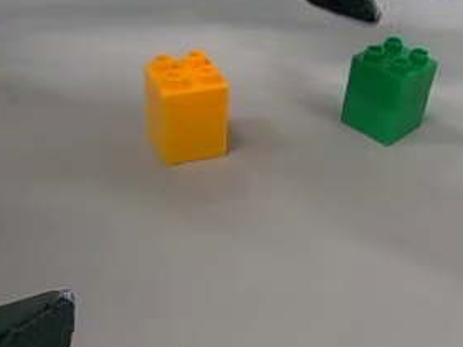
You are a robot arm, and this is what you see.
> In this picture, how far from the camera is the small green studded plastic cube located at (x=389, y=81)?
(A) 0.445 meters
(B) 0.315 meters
(B) 0.315 meters
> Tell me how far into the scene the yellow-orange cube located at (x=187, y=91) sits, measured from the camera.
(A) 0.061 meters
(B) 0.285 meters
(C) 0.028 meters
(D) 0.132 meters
(B) 0.285 meters
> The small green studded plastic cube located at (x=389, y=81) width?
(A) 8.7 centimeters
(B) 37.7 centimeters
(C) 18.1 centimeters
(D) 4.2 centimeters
(D) 4.2 centimeters
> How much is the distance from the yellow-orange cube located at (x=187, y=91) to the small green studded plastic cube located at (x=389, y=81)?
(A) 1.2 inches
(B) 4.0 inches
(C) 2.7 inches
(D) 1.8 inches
(B) 4.0 inches
